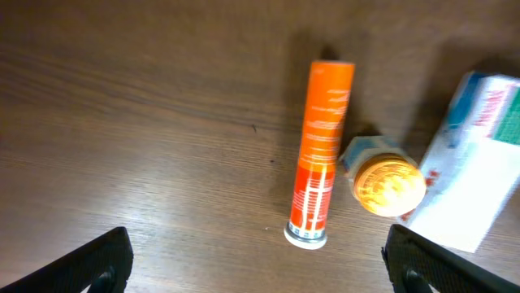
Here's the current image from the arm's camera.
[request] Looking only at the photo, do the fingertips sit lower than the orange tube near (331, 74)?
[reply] Yes.
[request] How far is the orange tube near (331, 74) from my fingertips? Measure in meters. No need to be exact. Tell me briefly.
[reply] Roughly 0.11 meters.
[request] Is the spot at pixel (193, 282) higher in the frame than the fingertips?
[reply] No.
